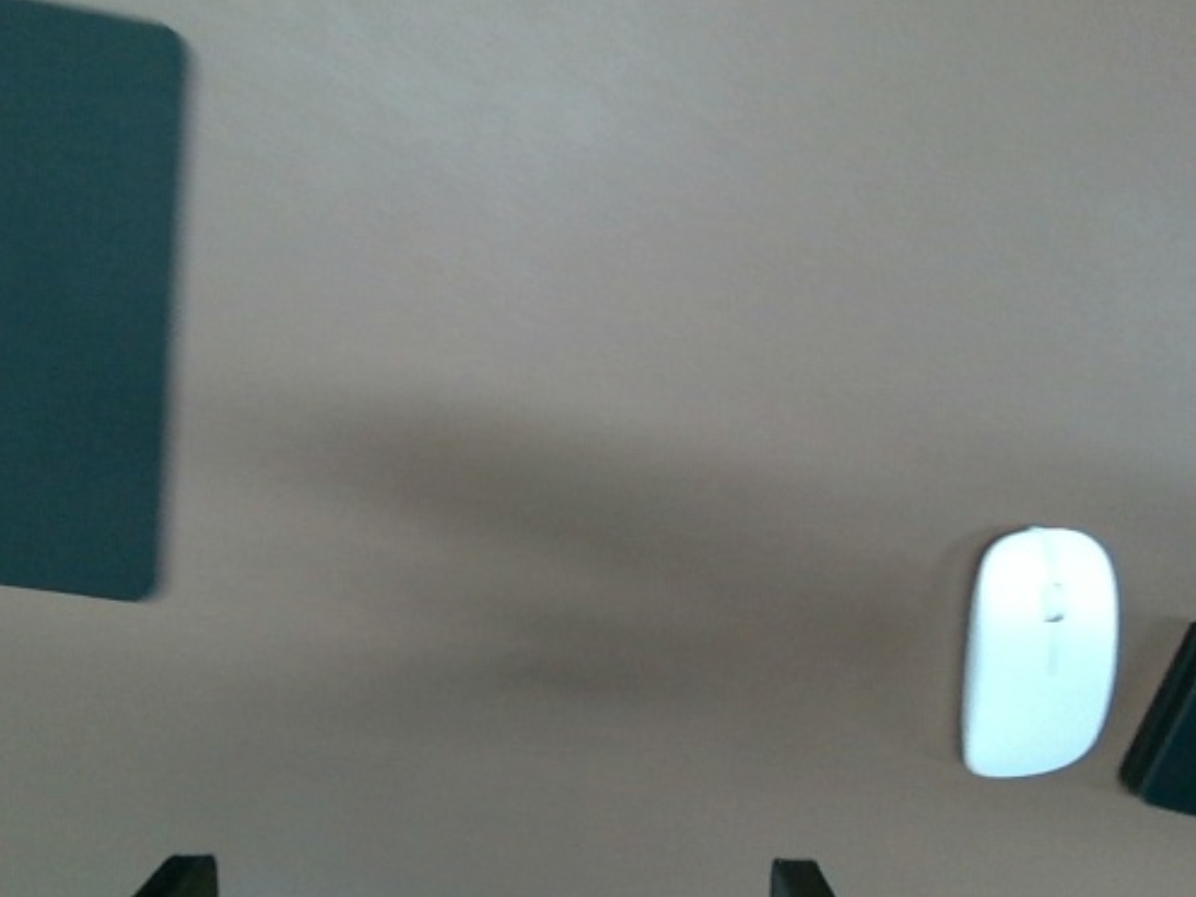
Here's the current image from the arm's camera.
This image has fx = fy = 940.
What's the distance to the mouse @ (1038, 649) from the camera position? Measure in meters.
Approximately 0.375 meters
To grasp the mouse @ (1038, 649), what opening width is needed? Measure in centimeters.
Approximately 6.4 centimeters
